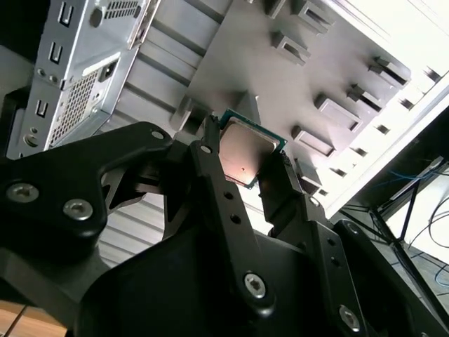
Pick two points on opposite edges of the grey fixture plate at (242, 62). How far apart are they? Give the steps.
True size ≈ 21.5 cm
Opposite edges: (218, 30), (373, 117)
Size in the image = √((373 - 218)² + (117 - 30)²) = 178 px
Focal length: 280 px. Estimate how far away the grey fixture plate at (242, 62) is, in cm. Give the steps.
Distance = focal length × true size / size in the image = 280 × 21.5 / 178 = 33.8 cm
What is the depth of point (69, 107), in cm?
23.7
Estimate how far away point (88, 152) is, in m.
0.083
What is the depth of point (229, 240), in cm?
7.2
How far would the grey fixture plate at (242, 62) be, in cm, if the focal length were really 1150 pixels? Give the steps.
Distance = focal length × true size / size in the image = 1150 × 21.5 / 178 = 138.9 cm
